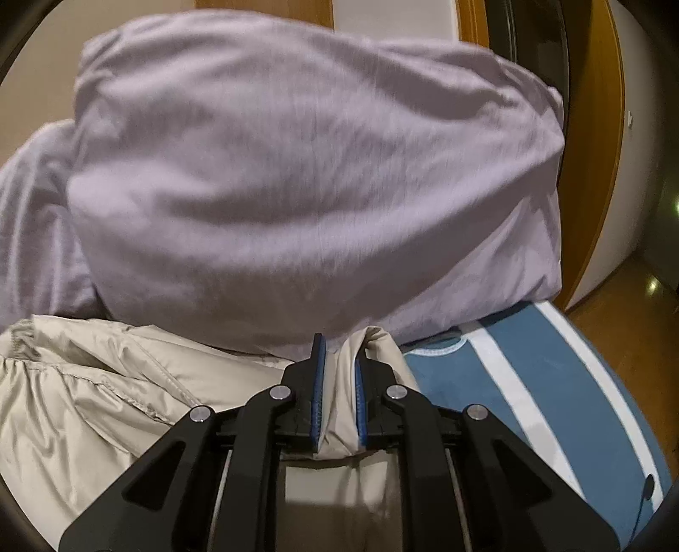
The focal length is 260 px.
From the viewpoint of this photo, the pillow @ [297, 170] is 15.3 cm away.
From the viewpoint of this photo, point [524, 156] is 21.1 cm away.
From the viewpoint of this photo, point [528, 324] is 25.0 cm away.
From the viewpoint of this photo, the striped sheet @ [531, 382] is 19.1 cm away.
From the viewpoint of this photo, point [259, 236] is 15.8 cm away.
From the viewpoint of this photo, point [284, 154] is 14.8 cm away.
